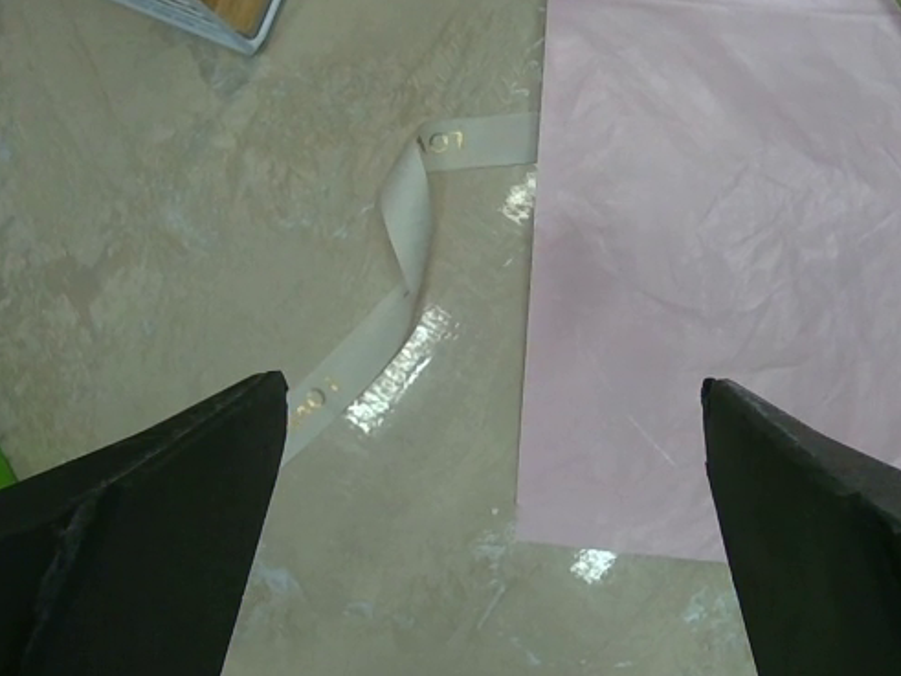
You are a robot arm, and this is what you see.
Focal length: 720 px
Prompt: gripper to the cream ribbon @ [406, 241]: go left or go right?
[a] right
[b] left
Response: b

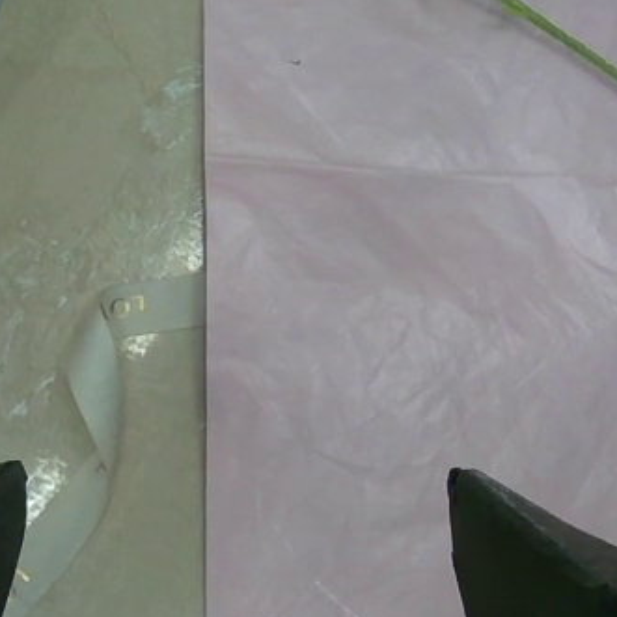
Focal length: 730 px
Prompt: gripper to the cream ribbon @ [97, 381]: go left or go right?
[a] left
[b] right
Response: a

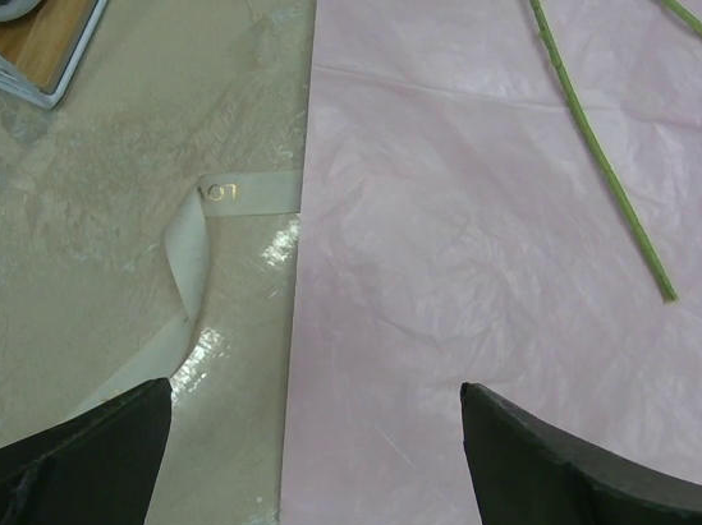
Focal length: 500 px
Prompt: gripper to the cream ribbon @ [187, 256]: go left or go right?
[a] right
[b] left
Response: b

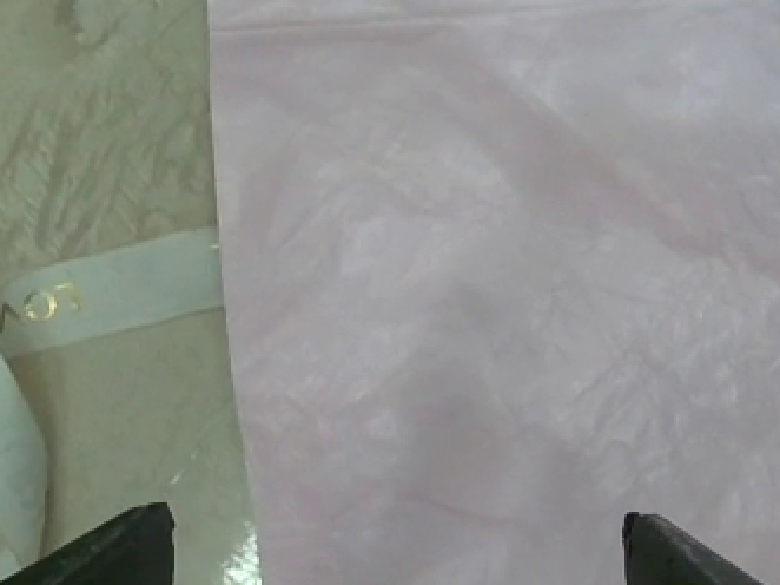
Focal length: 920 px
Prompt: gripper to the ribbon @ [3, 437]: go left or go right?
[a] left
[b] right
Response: a

